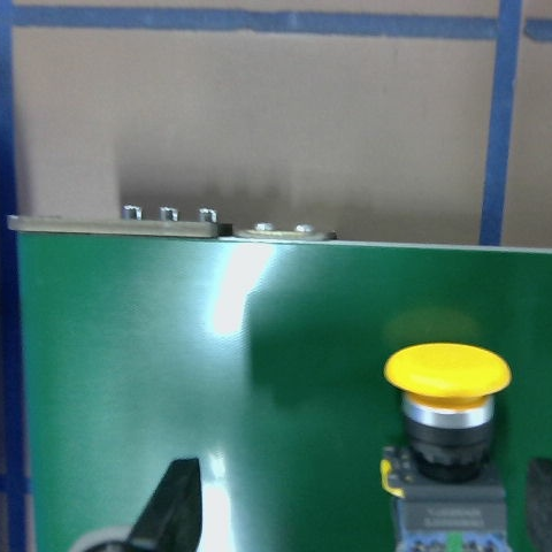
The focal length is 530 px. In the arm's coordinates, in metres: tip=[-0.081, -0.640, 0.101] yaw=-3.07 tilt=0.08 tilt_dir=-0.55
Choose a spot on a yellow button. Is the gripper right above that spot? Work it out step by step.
Yellow button: at (455, 374)
Going straight down, the gripper lands at: (368, 424)
Gap right in the picture ~ 0.029 m
Gap up in the picture ~ 0.024 m
Picture right, in the arm's axes = (cos(yaw), sin(yaw)) = (cos(-3.07), sin(-3.07)) = (-0.997, -0.072)
Picture up, in the arm's axes = (-sin(yaw), cos(yaw)) = (0.072, -0.997)
Move = gap right * picture right + gap up * picture up = 0.029 * (-0.997, -0.072) + 0.024 * (0.072, -0.997) = (-0.027, -0.026) m
New position = tip + move = (-0.081, -0.640) + (-0.027, -0.026) = (-0.108, -0.666) m
Length of the move = sqrt((-0.027)**2 + (-0.026)**2) = 0.037 m
Lined up (within 0.02 m)? 0.037 >= 0.02, so no
